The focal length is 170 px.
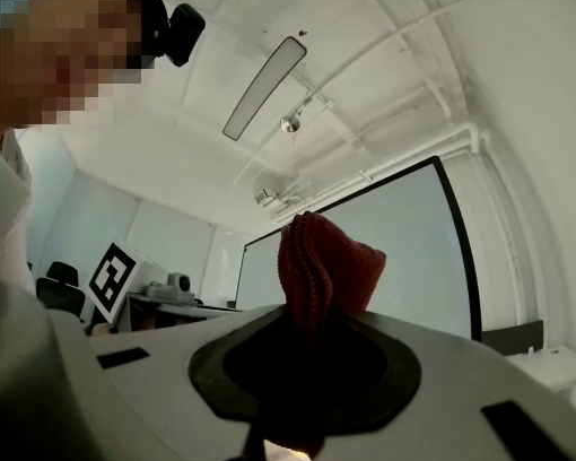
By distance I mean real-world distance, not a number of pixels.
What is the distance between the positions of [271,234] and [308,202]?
191.7 cm

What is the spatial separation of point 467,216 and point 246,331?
218.1cm

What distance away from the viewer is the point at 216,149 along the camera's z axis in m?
3.065

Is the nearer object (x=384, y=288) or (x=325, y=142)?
(x=384, y=288)

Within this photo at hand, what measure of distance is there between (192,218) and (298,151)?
2.151 m

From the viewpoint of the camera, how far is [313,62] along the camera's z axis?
1.457 metres

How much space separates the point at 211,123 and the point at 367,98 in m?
2.467

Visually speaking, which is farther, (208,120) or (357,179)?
(208,120)

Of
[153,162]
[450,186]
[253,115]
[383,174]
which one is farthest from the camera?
[153,162]

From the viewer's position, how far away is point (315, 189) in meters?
2.931

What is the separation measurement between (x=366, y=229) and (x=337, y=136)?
255.7cm

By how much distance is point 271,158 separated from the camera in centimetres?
315.6

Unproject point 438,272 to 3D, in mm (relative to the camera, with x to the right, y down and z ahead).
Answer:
(311, 95, 274)

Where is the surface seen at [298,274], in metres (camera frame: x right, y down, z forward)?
(0.006, 0.026, 0.102)

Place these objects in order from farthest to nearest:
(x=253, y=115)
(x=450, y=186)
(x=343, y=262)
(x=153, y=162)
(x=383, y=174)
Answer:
(x=153, y=162), (x=383, y=174), (x=253, y=115), (x=450, y=186), (x=343, y=262)

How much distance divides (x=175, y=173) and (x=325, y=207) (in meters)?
2.918

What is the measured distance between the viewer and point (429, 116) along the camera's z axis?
4.877 feet

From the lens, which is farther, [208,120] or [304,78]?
[208,120]

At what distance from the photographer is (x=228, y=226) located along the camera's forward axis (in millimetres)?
2941

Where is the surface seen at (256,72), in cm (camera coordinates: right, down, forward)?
(-44.8, -196.2, 166.0)

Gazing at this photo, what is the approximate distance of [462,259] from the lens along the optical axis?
0.778 ft

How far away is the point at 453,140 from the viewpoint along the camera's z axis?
1166mm

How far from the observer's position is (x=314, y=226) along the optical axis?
0.361 feet
